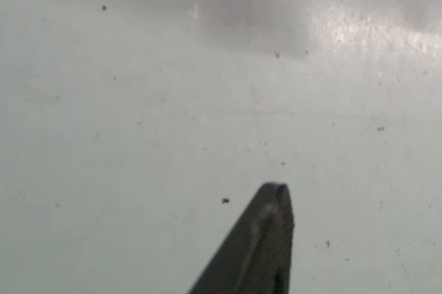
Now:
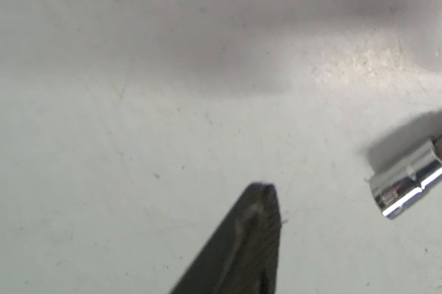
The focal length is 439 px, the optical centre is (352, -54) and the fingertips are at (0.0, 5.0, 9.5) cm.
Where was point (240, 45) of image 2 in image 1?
out of view
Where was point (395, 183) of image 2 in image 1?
out of view
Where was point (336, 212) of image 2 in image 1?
[433, 129]
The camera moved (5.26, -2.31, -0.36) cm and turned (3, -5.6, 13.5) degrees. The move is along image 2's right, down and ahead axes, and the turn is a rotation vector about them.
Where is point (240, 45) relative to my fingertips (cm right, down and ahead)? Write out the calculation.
Match in image 1: out of view, so can't triangulate
Depth ~ 10.8 cm
Right of the camera = (x - centre x) * depth / focal length = (240 - 352) * 10.8 / 439 = -2.8 cm
Down from the camera = (y - centre y) * depth / focal length = (45 - (-54)) * 10.8 / 439 = 2.4 cm
Offset = (right, down, depth) - fingertips = (-2.8, 2.4, 10.8) - (0.0, 5.0, 9.5) = (-2.8, -2.6, 1.3) cm
If I closed now, would that point be between the fingertips? no
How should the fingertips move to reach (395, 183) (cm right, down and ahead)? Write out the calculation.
Match in image 1: out of view, so can't triangulate
Depth ~ 12.4 cm
Right of the camera ~ 1.2 cm
Down from the camera ~ 6.3 cm
Offset = (right, down, depth) - fingertips = (1.2, 6.3, 12.4) - (0.0, 5.0, 9.5) = (1.2, 1.3, 2.9) cm
If I closed now, would that point be between the fingertips? no
